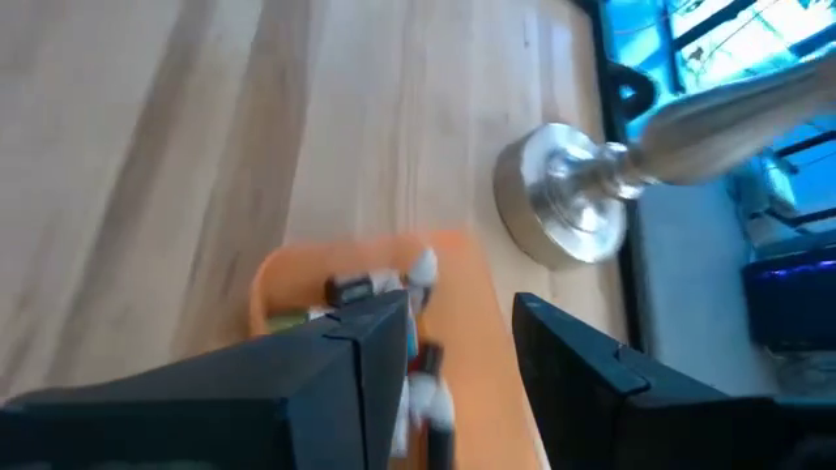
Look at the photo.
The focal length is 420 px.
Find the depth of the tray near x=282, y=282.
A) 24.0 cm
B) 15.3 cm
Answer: A)
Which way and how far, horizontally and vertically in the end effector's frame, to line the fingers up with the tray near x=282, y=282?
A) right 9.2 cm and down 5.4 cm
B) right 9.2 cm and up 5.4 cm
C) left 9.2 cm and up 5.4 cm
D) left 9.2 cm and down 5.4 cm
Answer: D)
